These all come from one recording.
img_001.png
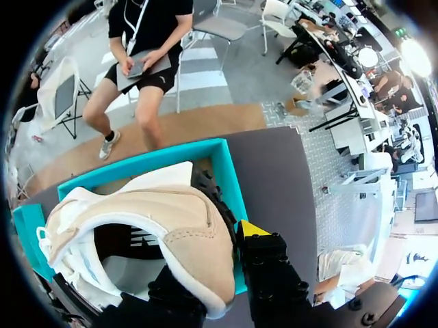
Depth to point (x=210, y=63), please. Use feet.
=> 4.1 feet
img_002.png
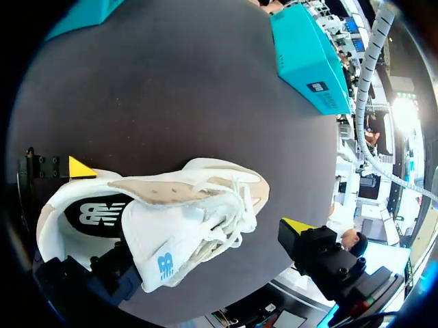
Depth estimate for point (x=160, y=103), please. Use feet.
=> 0.5 feet
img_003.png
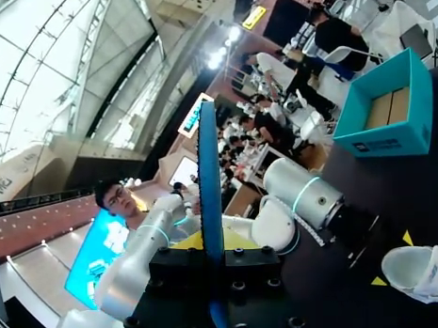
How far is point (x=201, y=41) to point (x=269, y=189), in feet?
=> 21.6 feet
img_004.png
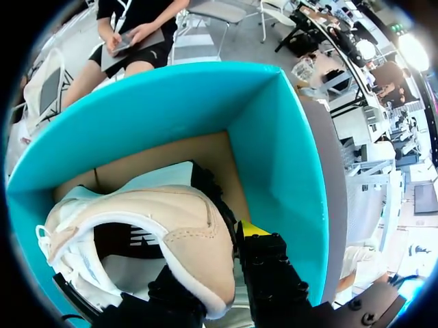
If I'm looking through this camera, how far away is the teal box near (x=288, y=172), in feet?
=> 0.4 feet
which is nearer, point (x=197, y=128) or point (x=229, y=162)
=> Point (x=197, y=128)
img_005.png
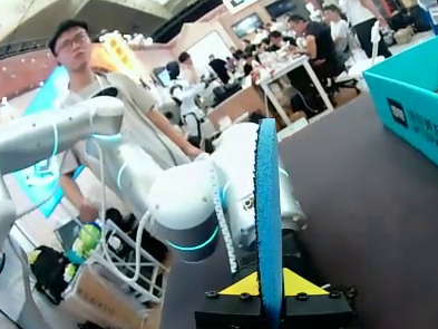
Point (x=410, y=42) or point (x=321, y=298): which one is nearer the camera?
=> Point (x=321, y=298)
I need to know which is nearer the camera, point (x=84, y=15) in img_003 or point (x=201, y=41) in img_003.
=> Point (x=84, y=15) in img_003
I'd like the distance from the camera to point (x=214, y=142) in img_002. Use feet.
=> 0.7 feet
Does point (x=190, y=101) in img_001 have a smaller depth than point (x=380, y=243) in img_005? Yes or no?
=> No
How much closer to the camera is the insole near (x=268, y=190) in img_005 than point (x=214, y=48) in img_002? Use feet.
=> 0.3 feet
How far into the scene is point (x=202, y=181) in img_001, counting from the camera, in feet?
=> 0.4 feet
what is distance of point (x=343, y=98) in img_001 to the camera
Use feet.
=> 5.1 feet
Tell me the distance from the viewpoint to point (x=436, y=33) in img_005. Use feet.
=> 4.7 feet
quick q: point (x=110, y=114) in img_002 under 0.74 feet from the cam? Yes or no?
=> Yes
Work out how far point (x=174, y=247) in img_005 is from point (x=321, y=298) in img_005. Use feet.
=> 1.0 feet
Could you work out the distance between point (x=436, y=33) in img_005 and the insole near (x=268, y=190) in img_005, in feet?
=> 9.9 feet
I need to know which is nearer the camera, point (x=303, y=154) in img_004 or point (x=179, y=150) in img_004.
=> Point (x=303, y=154) in img_004
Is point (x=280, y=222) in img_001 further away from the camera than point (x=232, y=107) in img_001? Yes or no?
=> No
